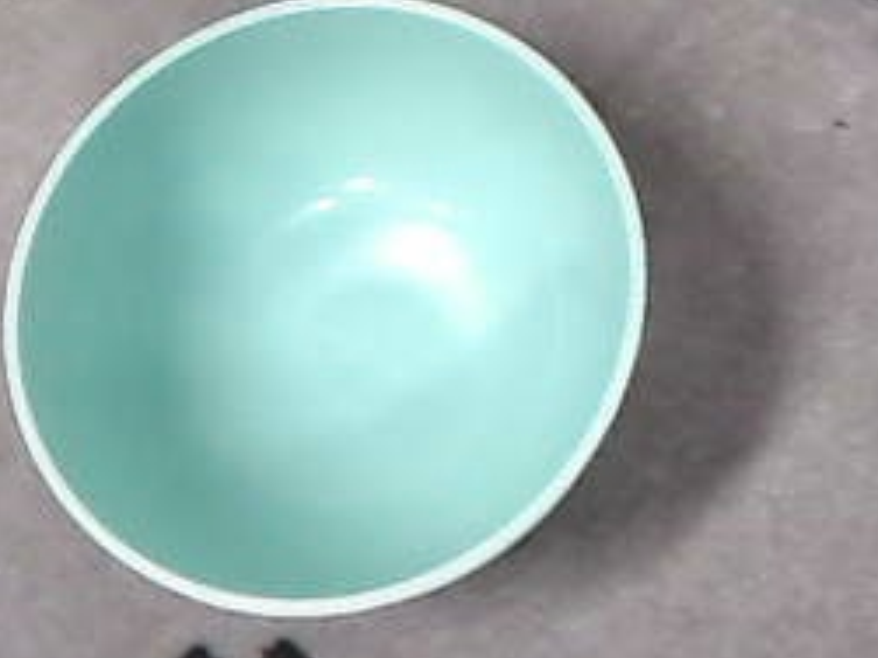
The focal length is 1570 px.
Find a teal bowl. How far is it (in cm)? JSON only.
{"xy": [327, 285], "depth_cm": 34.5}
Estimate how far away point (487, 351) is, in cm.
32.9
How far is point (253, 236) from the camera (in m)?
0.345
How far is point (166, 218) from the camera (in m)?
0.335
